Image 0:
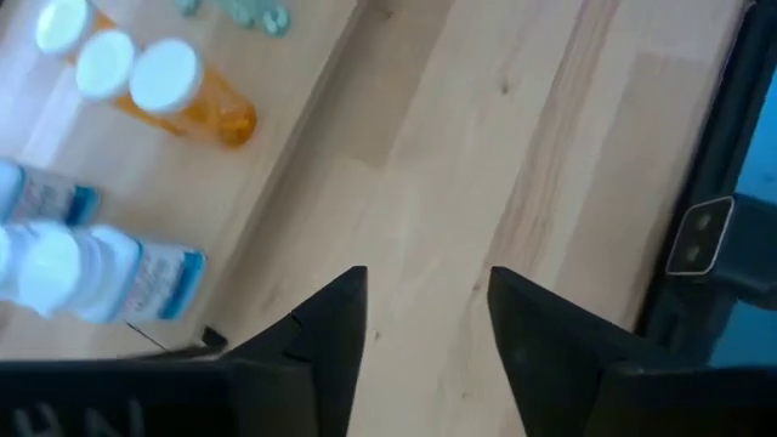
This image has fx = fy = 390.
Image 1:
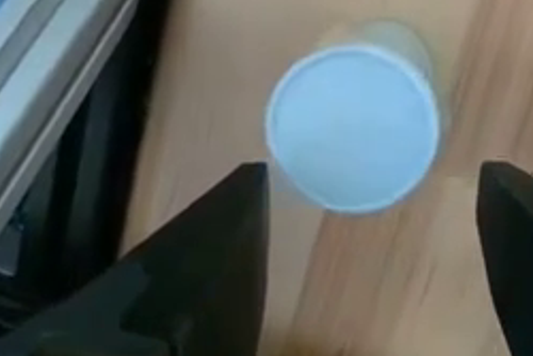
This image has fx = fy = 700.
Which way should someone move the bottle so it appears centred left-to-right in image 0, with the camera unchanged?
Right.
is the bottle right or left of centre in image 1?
Right.
